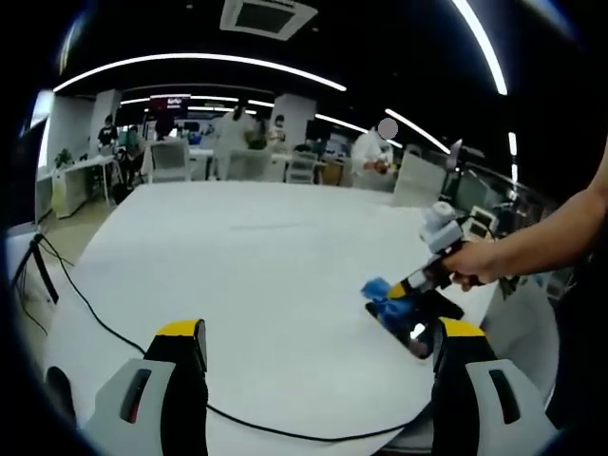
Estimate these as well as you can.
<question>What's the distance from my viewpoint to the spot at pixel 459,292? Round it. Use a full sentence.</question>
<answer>Relative to the camera, the spot at pixel 459,292 sits at a depth of 18 inches.</answer>
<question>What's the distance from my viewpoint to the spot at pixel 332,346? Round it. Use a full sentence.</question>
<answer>Relative to the camera, the spot at pixel 332,346 sits at a depth of 10 inches.</answer>
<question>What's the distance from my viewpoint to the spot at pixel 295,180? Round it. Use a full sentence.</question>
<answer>Relative to the camera, the spot at pixel 295,180 sits at a depth of 131 inches.</answer>
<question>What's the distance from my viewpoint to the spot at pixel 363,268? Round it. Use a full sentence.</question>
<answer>Relative to the camera, the spot at pixel 363,268 sits at a depth of 19 inches.</answer>
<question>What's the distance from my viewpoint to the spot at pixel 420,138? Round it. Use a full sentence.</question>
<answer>Relative to the camera, the spot at pixel 420,138 sits at a depth of 217 inches.</answer>
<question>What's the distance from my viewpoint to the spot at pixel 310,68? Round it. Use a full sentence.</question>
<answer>Relative to the camera, the spot at pixel 310,68 sits at a depth of 135 inches.</answer>
